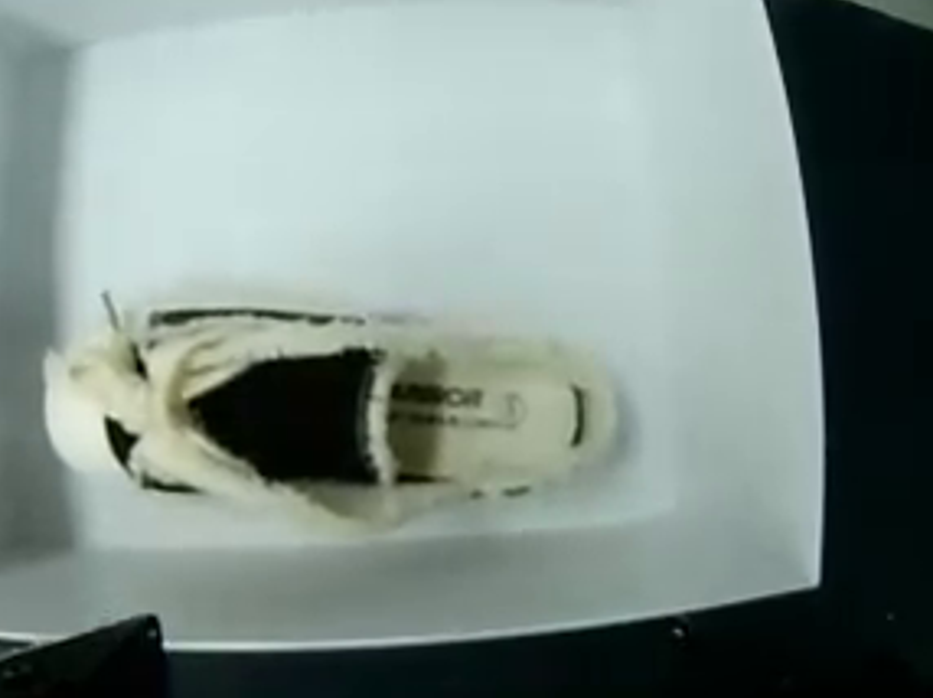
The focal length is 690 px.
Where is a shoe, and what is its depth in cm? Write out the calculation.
Pixel: (350, 422)
Edge pixels: (320, 524), (337, 319)
Size in the image = sqrt((337 - 320)^2 + (524 - 319)^2) = 206 px
Physical size ≈ 8.2 cm
Distance = focal length * physical size / size in the image = 690 * 8.2 / 206 = 27.5 cm
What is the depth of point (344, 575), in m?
0.286
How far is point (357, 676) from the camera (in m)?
0.344
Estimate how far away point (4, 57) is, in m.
0.322
